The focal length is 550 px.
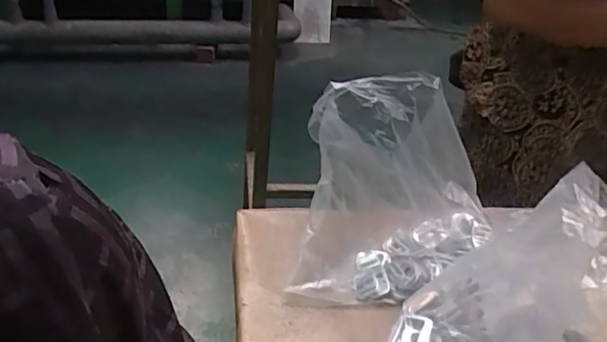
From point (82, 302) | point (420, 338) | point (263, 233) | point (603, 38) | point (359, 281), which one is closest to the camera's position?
point (82, 302)

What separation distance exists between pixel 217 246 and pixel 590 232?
5.451 ft

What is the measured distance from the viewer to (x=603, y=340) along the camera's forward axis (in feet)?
1.935

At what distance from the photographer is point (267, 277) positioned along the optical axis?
0.626m

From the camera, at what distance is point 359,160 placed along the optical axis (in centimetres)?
67.1

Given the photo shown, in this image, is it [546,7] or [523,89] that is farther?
[523,89]

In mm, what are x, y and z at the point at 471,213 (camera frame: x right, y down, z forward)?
(206, 51, 675)

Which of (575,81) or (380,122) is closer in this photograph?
(380,122)

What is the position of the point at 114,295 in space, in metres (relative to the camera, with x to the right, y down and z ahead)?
(-0.089, 0.058, 0.259)

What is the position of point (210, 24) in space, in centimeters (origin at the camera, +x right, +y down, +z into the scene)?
(-46.8, -73.7, 278.9)

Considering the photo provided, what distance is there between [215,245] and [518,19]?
1450mm

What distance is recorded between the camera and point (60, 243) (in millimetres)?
221

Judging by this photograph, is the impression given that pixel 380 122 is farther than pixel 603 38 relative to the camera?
No

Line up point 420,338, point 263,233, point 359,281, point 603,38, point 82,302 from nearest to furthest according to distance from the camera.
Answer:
point 82,302, point 420,338, point 359,281, point 263,233, point 603,38

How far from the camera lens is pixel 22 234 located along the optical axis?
21.5cm

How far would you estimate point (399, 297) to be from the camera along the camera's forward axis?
60.8cm

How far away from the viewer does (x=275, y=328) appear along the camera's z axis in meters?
0.571

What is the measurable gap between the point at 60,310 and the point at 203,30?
2723 millimetres

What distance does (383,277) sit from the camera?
2.029ft

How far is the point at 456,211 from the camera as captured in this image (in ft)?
2.199

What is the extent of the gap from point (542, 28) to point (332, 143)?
0.367 meters

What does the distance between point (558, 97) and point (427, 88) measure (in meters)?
0.338

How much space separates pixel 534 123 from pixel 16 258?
2.593 ft
